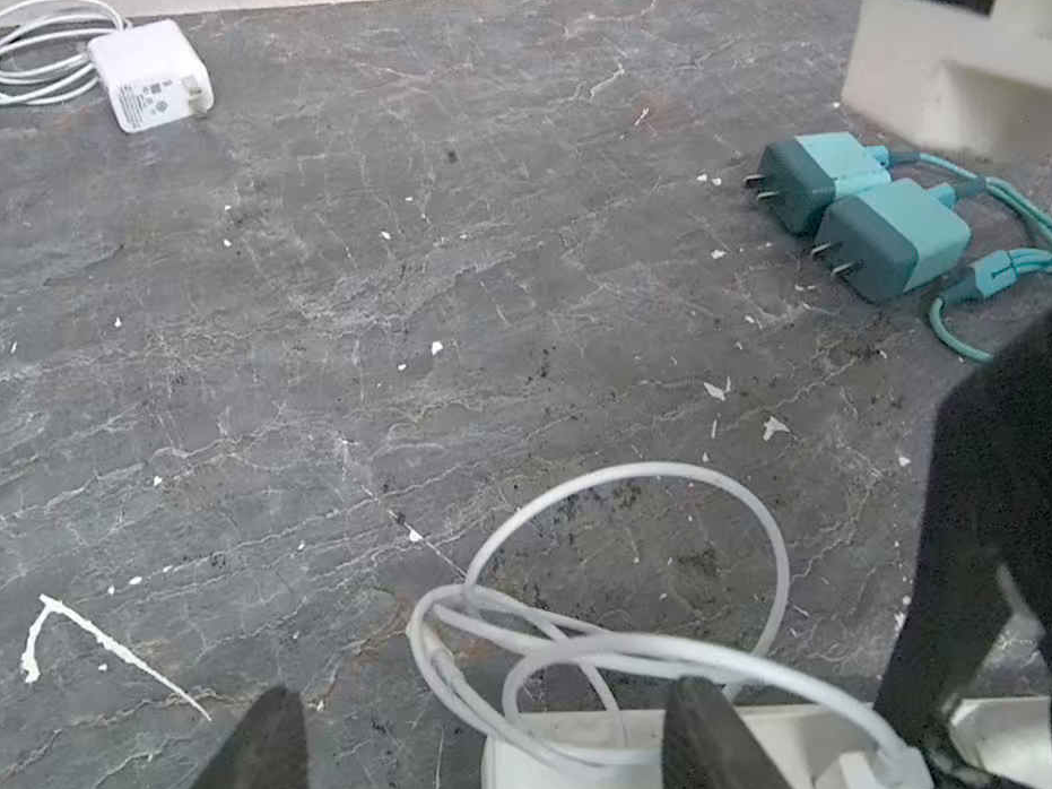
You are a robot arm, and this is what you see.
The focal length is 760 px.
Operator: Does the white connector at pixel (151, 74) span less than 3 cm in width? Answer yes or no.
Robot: No.
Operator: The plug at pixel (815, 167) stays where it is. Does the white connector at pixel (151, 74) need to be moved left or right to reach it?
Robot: Right.
